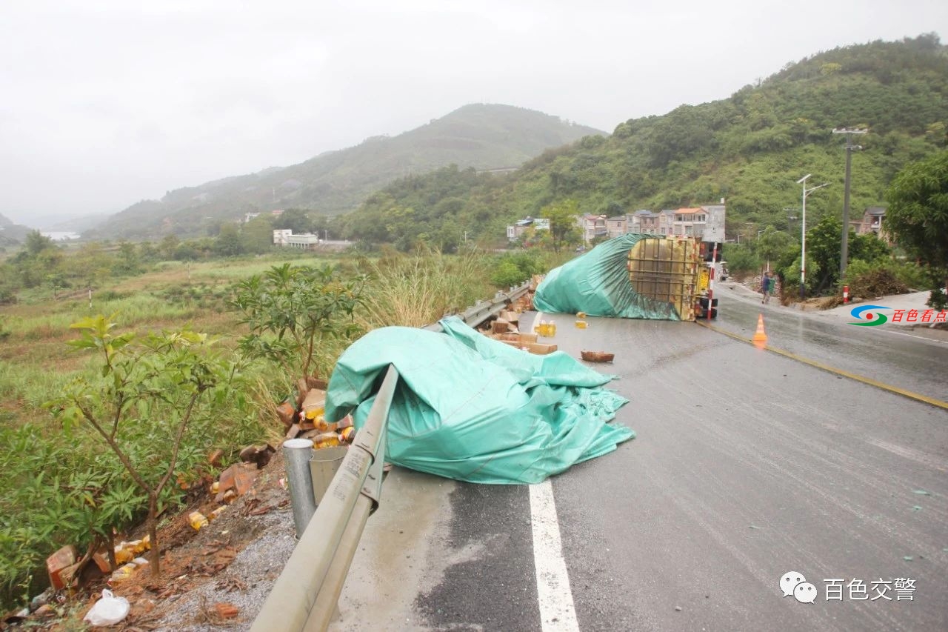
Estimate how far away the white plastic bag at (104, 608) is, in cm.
277.3
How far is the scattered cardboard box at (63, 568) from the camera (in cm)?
402.7
